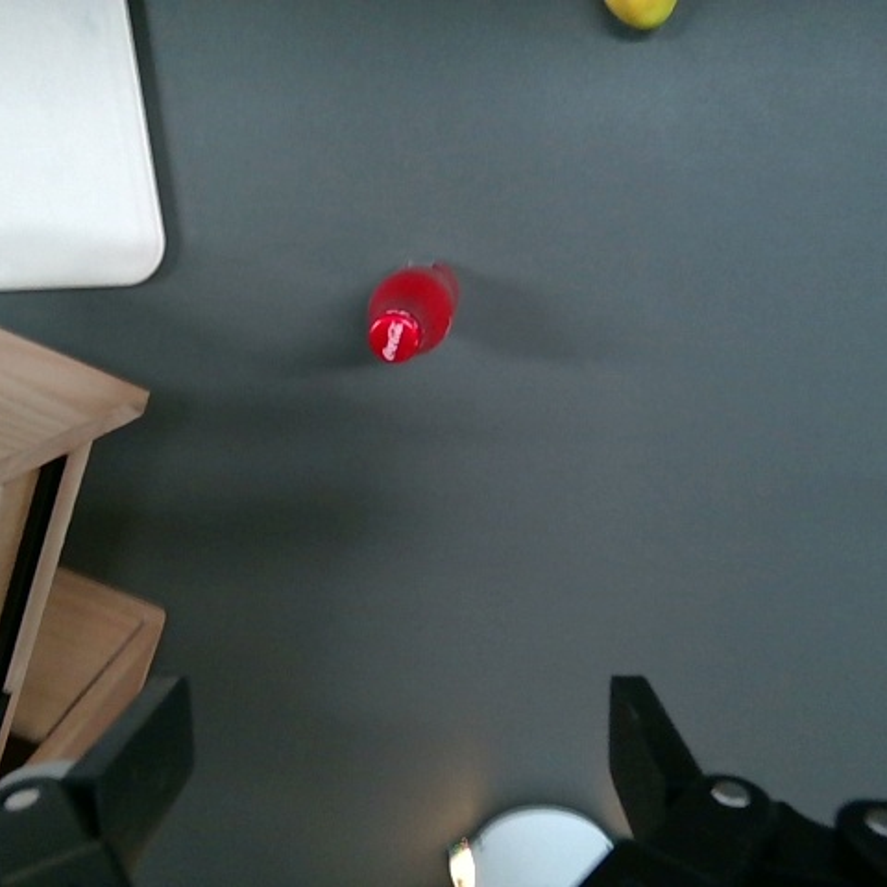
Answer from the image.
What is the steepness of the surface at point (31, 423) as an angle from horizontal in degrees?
Approx. 87 deg
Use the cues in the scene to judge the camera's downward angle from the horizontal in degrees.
Approx. 72 deg
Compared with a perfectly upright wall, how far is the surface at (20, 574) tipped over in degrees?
Approx. 9 deg
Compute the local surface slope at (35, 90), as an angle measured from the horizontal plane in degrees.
Approx. 1 deg
